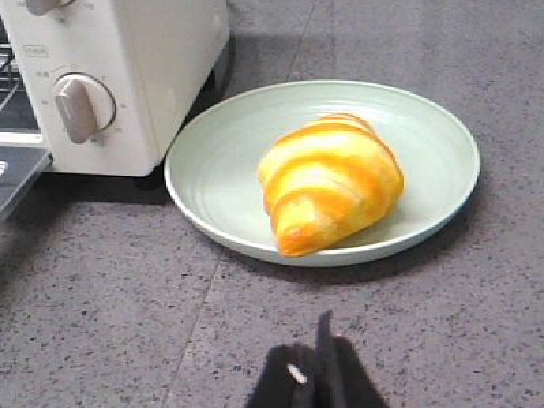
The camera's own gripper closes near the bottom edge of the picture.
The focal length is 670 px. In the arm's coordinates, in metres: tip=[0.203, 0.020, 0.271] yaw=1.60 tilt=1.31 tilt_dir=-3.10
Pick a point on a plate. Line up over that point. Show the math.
Plate: pixel (427, 150)
Spot straight below the gripper: below the image
Gap right in the image ≈ 0.071 m
Gap up in the image ≈ 0.311 m
Image right, in the arm's axes = (cos(yaw), sin(yaw)) = (cos(1.60), sin(1.60)) = (-0.029, 1.000)
Image up, in the arm's axes = (-sin(yaw), cos(yaw)) = (-1.000, -0.029)
Move = gap right * image right + gap up * image up = 0.071 * (-0.029, 1.000) + 0.311 * (-1.000, -0.029) = (-0.313, 0.062) m
New position = tip + move = (0.203, 0.020) + (-0.313, 0.062) = (-0.110, 0.082) m
Distance to move = sqrt((-0.313)^2 + 0.062^2) = 0.319 m
Lined up already (within 0.02 m)? 0.319 >= 0.02, so no
